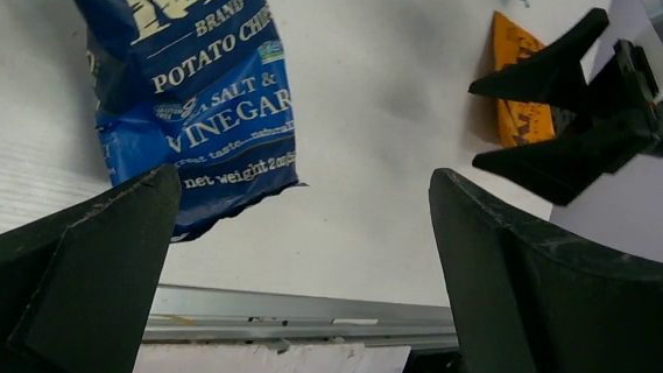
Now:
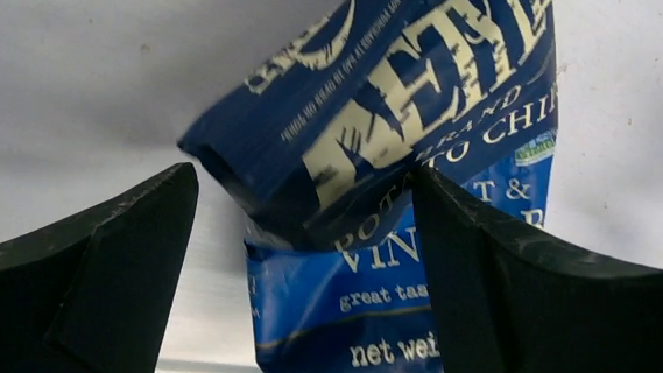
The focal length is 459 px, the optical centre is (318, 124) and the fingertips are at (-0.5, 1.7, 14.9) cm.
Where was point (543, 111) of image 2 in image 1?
[264, 21]
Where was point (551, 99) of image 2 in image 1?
[266, 14]
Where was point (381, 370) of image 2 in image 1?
[206, 189]
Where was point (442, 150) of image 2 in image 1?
[218, 37]
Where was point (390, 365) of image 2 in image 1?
[212, 186]
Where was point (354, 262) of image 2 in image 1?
[178, 147]
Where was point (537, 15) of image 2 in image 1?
out of view
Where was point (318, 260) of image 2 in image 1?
[151, 136]
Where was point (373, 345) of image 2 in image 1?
[199, 178]
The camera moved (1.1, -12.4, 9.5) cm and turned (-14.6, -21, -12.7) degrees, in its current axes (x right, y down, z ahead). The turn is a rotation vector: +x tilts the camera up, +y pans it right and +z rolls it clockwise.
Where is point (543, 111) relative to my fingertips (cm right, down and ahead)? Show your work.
Match in image 1: (264, 21)
Lens distortion: small
With the camera's turn undone = (264, 21) rotated by (14.6, 21, 12.7) degrees = (480, -110)
Shift in y = -110 − 111 = -221 px
Pixels from centre = -110 − 124 = -234 px
Depth = (focal length × move down − pixels from centre × move ahead) / shift = (459 × (-12.4) − (-234) × 9.5) / (-221) = (-5691.6 − (-2223)) / (-221) = -3468.6 / (-221) = 15.7 cm
Right of the camera = (x − centre x) × depth / focal length = (543 − 318) × 15.7 / 459 = 7.7 cm
Down from the camera = (y − centre y) × depth / focal length = (111 − 124) × 15.7 / 459 = -0.4 cm
From the fingertips = (right, down, depth) − fingertips = (7.7, -0.4, 15.7) − (-0.5, 1.7, 14.9) = (8.2, -2.1, 0.8) cm
If I closed now, would that point be between the fingertips? no
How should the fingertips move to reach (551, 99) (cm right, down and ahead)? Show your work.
Match in image 1: (266, 14)
Lens distortion: small
With the camera's turn undone = (266, 14) rotated by (14.6, 21, 12.7) degrees = (485, -118)
Shift in y = -118 − 99 = -217 px
Pixels from centre = -118 − 124 = -242 px
Depth = (focal length × move down − pixels from centre × move ahead) / shift = (459 × (-12.4) − (-242) × 9.5) / (-217) = (-5691.6 − (-2299)) / (-217) = -3392.6 / (-217) = 15.6 cm
Right of the camera = (x − centre x) × depth / focal length = (551 − 318) × 15.6 / 459 = 7.9 cm
Down from the camera = (y − centre y) × depth / focal length = (99 − 124) × 15.6 / 459 = -0.8 cm
From the fingertips = (right, down, depth) − fingertips = (7.9, -0.8, 15.6) − (-0.5, 1.7, 14.9) = (8.4, -2.5, 0.7) cm
If I closed now, would that point be between the fingertips? no
